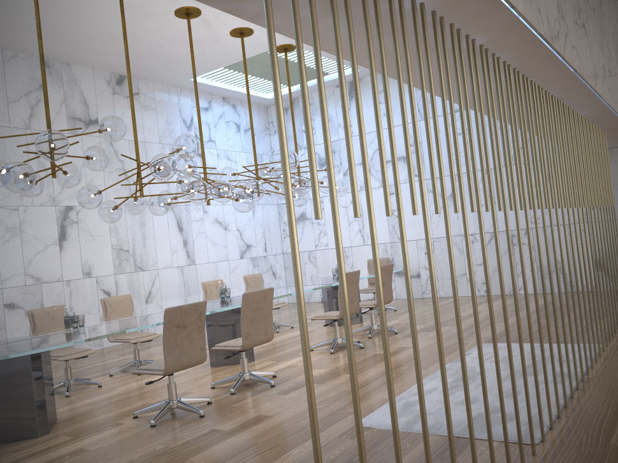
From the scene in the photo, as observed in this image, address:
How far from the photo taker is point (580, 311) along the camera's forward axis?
495cm

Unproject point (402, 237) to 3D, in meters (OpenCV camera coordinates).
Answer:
(0.37, 0.02, 2.21)

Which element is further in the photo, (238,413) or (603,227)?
(603,227)

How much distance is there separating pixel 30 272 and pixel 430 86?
26.5 ft

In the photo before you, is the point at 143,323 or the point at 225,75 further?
the point at 225,75

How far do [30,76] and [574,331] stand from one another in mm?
8937

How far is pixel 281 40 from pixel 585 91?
5959 millimetres

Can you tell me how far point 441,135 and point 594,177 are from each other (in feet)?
18.3

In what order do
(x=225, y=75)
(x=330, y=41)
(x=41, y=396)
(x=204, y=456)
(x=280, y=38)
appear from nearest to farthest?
(x=330, y=41) → (x=204, y=456) → (x=41, y=396) → (x=280, y=38) → (x=225, y=75)

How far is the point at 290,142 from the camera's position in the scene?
13.9 meters

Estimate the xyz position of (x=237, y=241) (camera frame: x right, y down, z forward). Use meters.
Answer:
(-1.62, 0.22, 12.89)

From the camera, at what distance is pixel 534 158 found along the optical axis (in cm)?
411

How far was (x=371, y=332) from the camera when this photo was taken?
8.01 metres

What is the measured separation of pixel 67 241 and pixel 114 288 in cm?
121

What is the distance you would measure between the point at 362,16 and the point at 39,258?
7.82 m

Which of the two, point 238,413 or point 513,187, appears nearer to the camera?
point 513,187

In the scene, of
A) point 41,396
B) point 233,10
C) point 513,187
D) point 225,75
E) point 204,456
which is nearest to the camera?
point 233,10

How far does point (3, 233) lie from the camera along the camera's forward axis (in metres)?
8.57

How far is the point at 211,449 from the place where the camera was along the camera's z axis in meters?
4.06

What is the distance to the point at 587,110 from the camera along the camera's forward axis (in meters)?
6.10

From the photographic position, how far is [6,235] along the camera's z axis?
339 inches

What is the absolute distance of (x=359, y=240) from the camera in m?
12.9

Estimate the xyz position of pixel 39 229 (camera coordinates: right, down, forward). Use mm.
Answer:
(-4335, -31, 9046)
